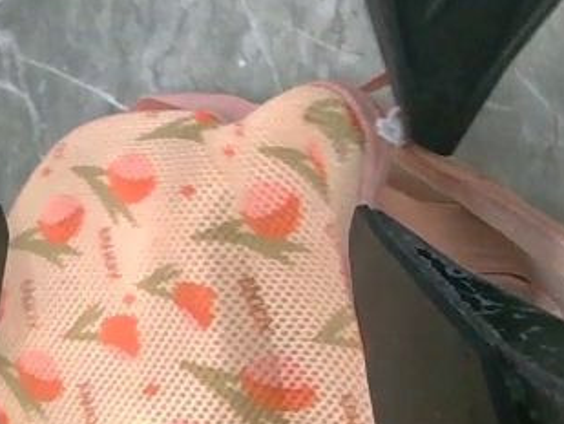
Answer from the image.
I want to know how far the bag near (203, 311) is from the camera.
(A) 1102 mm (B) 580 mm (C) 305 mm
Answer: C
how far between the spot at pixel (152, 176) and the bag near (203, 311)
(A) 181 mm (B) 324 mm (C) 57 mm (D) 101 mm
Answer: C
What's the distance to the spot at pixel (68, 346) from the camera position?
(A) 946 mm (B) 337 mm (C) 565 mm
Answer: B
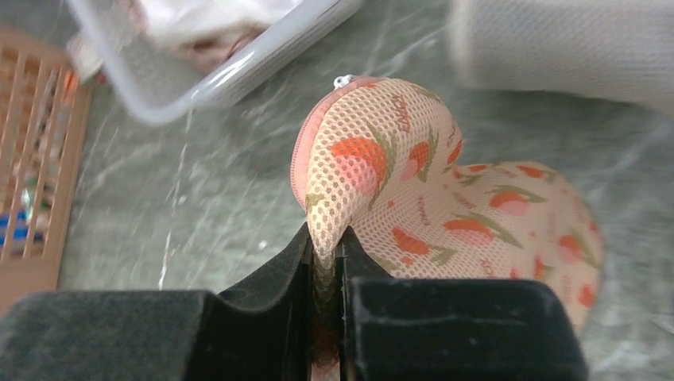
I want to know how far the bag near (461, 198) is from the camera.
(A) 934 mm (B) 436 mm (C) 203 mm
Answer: C
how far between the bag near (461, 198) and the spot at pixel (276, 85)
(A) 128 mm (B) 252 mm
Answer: B
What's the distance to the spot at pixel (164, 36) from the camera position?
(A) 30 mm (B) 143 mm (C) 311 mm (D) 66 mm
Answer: C
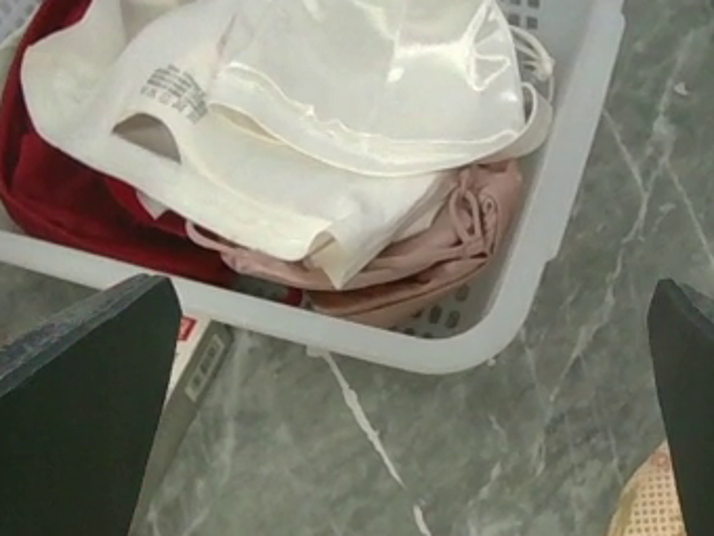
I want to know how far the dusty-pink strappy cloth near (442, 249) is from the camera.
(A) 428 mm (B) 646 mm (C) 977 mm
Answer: A
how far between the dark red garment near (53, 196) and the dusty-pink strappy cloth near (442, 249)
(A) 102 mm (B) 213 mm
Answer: B
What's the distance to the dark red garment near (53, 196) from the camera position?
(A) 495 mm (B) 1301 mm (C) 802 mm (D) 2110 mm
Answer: A
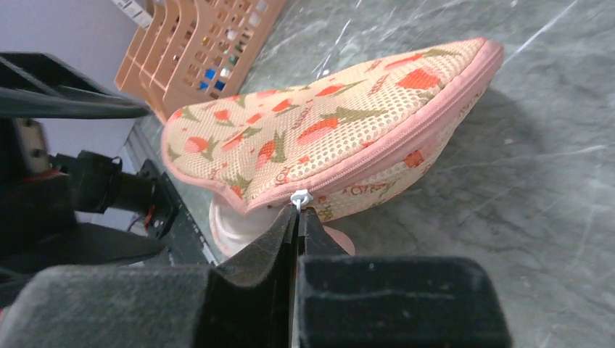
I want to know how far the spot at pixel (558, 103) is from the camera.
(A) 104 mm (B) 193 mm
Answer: B
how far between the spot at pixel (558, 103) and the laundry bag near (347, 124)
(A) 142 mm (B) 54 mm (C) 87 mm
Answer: A
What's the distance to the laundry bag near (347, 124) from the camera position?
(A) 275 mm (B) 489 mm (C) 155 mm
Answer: C
